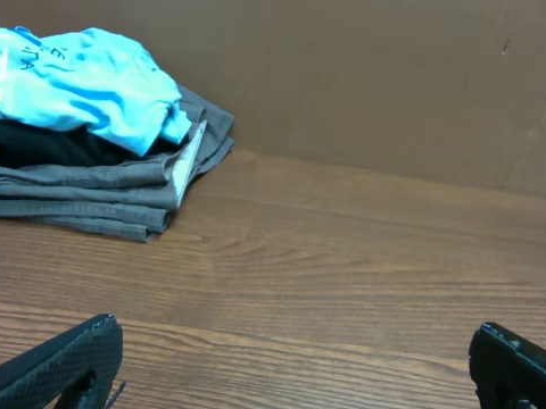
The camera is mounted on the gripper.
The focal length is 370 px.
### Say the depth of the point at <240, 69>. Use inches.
21.6 inches

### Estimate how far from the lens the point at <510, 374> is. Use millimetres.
75 millimetres

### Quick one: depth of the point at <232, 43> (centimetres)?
52.9 centimetres

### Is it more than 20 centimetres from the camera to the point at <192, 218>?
yes

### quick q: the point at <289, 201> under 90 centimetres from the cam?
yes

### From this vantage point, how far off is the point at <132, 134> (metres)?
0.383 metres

